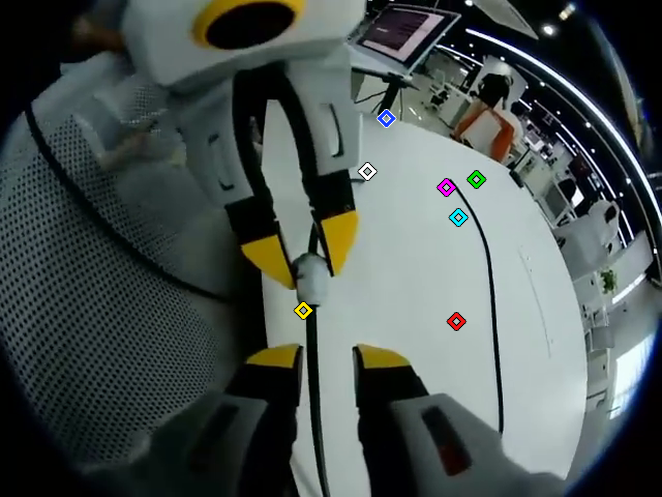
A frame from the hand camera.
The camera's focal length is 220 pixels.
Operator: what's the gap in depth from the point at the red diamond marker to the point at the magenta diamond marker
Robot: The point at the magenta diamond marker is 0.16 m farther back.
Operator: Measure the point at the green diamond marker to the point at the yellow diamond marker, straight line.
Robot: Roughly 0.59 m in a straight line.
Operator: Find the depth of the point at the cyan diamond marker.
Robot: Close to 0.36 m.
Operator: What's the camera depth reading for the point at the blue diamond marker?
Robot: 0.52 m.
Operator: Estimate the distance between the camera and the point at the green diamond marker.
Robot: Close to 0.50 m.
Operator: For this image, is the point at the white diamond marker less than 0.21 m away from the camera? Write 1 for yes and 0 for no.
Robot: 0
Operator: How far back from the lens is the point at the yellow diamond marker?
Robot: That's 0.21 m.
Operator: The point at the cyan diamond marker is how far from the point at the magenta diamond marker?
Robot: I'd say 0.08 m.
